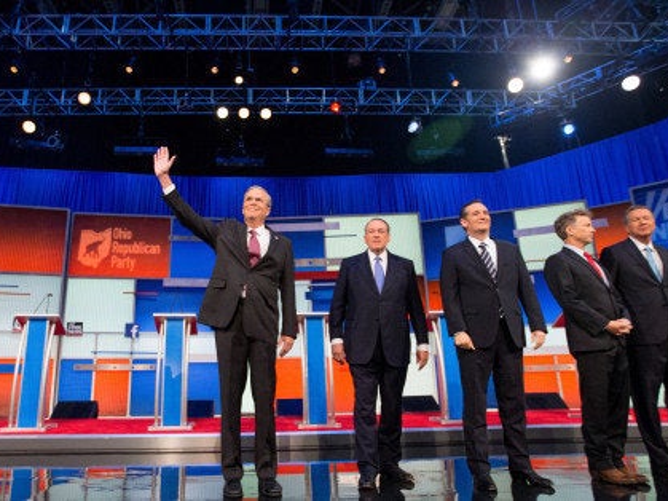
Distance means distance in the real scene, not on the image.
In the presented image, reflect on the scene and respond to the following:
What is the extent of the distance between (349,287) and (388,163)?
324 inches

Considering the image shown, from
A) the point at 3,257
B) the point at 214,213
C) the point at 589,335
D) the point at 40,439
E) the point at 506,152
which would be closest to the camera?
the point at 589,335

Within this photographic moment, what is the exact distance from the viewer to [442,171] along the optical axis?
11175 millimetres

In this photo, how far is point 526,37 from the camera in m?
8.45

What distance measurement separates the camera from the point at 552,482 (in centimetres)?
281

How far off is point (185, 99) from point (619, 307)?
8102 mm

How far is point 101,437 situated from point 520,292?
11.7ft

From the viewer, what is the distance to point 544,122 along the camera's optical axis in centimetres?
1088

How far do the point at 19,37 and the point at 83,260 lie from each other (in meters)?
3.90

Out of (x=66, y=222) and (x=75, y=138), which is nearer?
(x=66, y=222)

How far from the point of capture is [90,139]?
9.98 metres

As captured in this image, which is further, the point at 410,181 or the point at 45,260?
the point at 410,181

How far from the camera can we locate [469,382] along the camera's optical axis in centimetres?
295

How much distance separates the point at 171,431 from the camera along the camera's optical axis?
14.2 ft

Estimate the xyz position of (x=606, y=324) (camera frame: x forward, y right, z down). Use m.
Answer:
(3.12, 1.61, 0.44)

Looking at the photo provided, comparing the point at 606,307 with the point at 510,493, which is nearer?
the point at 510,493

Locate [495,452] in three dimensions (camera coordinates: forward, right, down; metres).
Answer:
(4.39, 1.37, 1.75)

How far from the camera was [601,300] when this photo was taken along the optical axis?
10.7 ft

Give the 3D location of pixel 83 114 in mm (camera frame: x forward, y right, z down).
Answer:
(8885, -4899, -2674)

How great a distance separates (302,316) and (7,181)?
715 centimetres

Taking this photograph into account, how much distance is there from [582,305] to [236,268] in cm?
214

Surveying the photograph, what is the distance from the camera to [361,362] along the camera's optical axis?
308 centimetres

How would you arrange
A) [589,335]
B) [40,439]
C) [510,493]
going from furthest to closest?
[40,439] → [589,335] → [510,493]
